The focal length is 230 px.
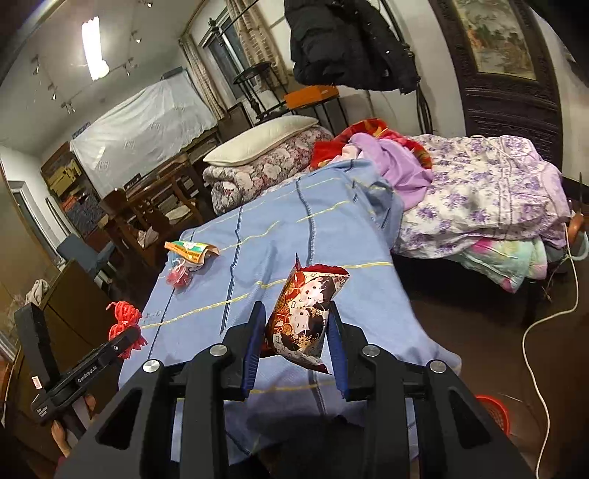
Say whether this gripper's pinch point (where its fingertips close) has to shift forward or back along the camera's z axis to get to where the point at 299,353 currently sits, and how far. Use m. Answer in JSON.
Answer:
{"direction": "back", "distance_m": 0.028}

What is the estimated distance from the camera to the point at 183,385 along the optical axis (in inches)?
2.44

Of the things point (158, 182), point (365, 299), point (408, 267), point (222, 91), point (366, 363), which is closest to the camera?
point (366, 363)

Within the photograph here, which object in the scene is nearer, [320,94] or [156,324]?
[156,324]

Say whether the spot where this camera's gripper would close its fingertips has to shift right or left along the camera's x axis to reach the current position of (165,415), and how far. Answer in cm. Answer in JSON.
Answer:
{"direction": "left", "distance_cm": 4.4}

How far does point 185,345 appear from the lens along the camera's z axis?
29.1 cm

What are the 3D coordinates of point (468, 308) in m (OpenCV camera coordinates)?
(0.589, 0.194, 0.591)

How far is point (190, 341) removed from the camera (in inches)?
11.58

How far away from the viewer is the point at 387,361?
6.9 centimetres

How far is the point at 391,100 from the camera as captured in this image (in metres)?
1.112

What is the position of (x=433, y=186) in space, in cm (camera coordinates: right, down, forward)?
(41.5, -19.7, 57.2)

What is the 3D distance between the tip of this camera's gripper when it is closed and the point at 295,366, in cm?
11.5

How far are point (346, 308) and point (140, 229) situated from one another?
1.605 meters

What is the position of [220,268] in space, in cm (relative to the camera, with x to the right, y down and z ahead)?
(-14.1, 3.2, 40.8)

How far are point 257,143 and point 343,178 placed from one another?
81.9 centimetres

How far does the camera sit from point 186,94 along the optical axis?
242.0 centimetres

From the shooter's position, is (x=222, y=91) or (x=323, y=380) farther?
(x=222, y=91)

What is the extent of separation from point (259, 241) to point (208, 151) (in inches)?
122.57

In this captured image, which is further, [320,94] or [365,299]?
[320,94]

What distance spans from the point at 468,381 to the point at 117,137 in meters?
3.762

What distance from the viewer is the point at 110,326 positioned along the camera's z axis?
846mm

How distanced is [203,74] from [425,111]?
8.781 ft

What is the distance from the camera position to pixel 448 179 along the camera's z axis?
0.645 m

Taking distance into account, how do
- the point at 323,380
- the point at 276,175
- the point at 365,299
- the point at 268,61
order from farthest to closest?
the point at 268,61 > the point at 276,175 > the point at 365,299 > the point at 323,380

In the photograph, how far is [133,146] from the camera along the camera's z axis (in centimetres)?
219.9

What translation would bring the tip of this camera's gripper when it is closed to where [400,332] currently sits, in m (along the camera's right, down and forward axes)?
(0.101, 0.043, 0.066)

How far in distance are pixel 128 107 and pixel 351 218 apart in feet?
11.266
